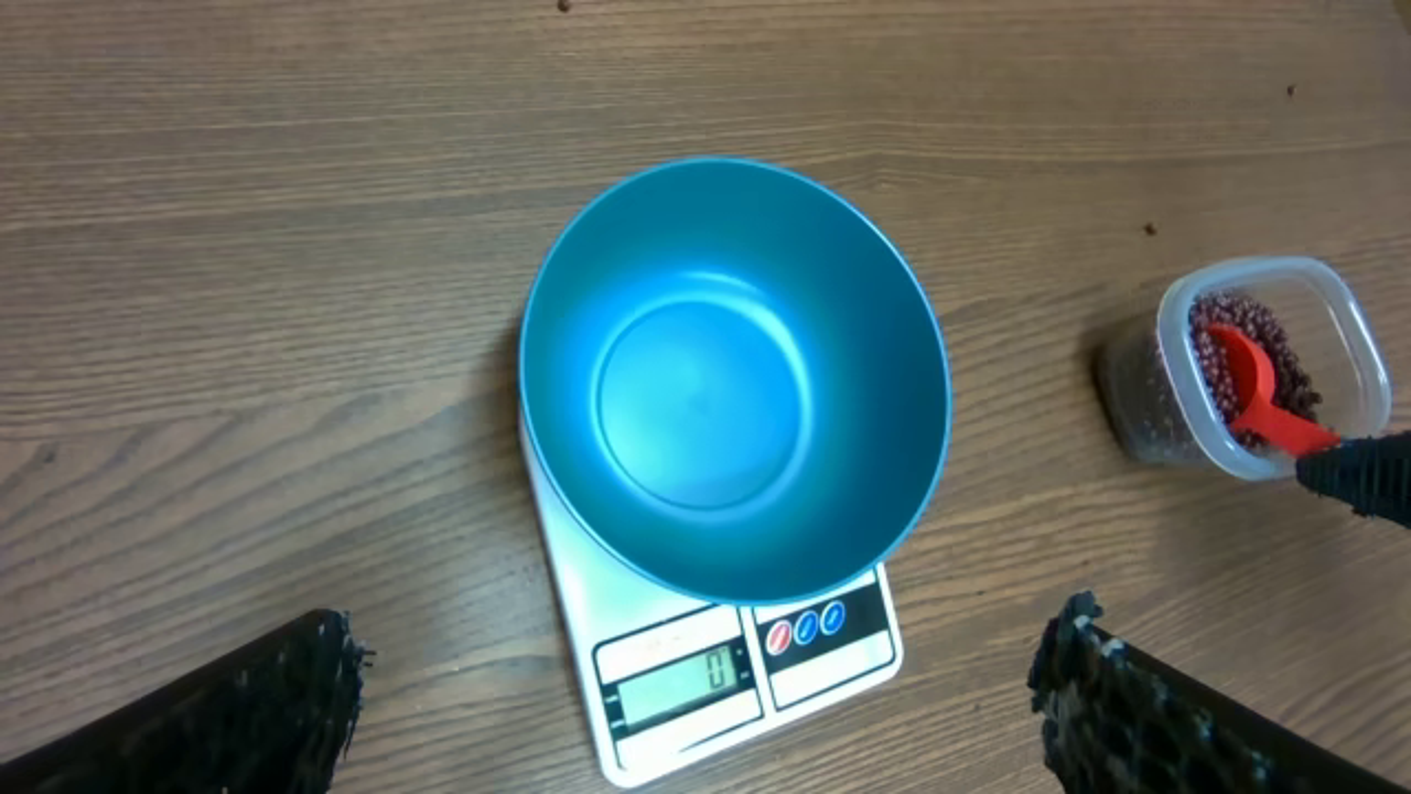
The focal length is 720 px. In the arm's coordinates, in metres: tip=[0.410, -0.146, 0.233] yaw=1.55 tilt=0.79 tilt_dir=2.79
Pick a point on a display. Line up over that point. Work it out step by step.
Display: at (677, 684)
Spot straight below the gripper: (528, 617)
Gap right in the picture ≈ 0.064 m
Gap up in the picture ≈ -0.027 m
Picture right, in the arm's axes = (cos(yaw), sin(yaw)) = (cos(1.55), sin(1.55)) = (0.021, 1.000)
Picture up, in the arm's axes = (-sin(yaw), cos(yaw)) = (-1.000, 0.021)
Move = gap right * picture right + gap up * picture up = 0.064 * (0.021, 1.000) + (-0.027) * (-1.000, 0.021) = (0.028, 0.063) m
Target = tip + move = (0.410, -0.146) + (0.028, 0.063) = (0.438, -0.083) m
Length of the move = sqrt(0.028^2 + 0.063^2) = 0.069 m
Lined up before moving (within 0.02 m)? 0.069 >= 0.02, so no
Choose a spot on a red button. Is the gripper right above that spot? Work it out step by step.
Red button: at (781, 631)
Spot straight below the gripper: (528, 617)
Gap right in the picture ≈ 0.112 m
Gap up in the picture ≈ -0.006 m
Picture right, in the arm's axes = (cos(yaw), sin(yaw)) = (cos(1.55), sin(1.55)) = (0.021, 1.000)
Picture up, in the arm's axes = (-sin(yaw), cos(yaw)) = (-1.000, 0.021)
Move = gap right * picture right + gap up * picture up = 0.112 * (0.021, 1.000) + (-0.006) * (-1.000, 0.021) = (0.008, 0.112) m
Target = tip + move = (0.410, -0.146) + (0.008, 0.112) = (0.418, -0.034) m
Length of the move = sqrt(0.008^2 + 0.112^2) = 0.112 m
Lined up (within 0.02 m)? 0.112 >= 0.02, so no
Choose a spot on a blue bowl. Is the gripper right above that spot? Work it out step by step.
Blue bowl: at (737, 373)
Spot straight below the gripper: (528, 617)
Gap right in the picture ≈ 0.081 m
Gap up in the picture ≈ 0.108 m
Picture right, in the arm's axes = (cos(yaw), sin(yaw)) = (cos(1.55), sin(1.55)) = (0.021, 1.000)
Picture up, in the arm's axes = (-sin(yaw), cos(yaw)) = (-1.000, 0.021)
Move = gap right * picture right + gap up * picture up = 0.081 * (0.021, 1.000) + 0.108 * (-1.000, 0.021) = (-0.106, 0.083) m
Target = tip + move = (0.410, -0.146) + (-0.106, 0.083) = (0.304, -0.063) m
Length of the move = sqrt((-0.106)^2 + 0.083^2) = 0.135 m
Lined up (within 0.02 m)? 0.135 >= 0.02, so no
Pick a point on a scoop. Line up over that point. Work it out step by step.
Scoop: at (1301, 437)
Spot straight below the gripper: (528, 617)
Gap right in the picture ≈ 0.387 m
Gap up in the picture ≈ 0.095 m
Picture right, in the arm's axes = (cos(yaw), sin(yaw)) = (cos(1.55), sin(1.55)) = (0.021, 1.000)
Picture up, in the arm's axes = (-sin(yaw), cos(yaw)) = (-1.000, 0.021)
Move = gap right * picture right + gap up * picture up = 0.387 * (0.021, 1.000) + 0.095 * (-1.000, 0.021) = (-0.087, 0.389) m
Target = tip + move = (0.410, -0.146) + (-0.087, 0.389) = (0.323, 0.243) m
Length of the move = sqrt((-0.087)^2 + 0.389^2) = 0.399 m
Lined up before moving (within 0.02 m)? 0.399 >= 0.02, so no
